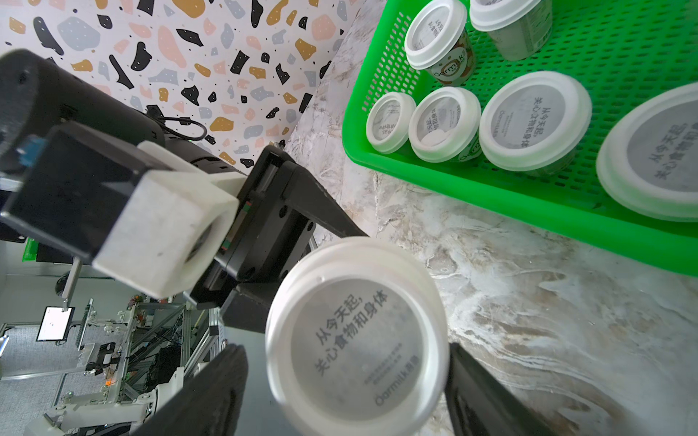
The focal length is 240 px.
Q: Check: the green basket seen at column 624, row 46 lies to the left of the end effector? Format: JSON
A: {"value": false}
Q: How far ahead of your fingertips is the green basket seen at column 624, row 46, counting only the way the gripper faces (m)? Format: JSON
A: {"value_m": 0.19}
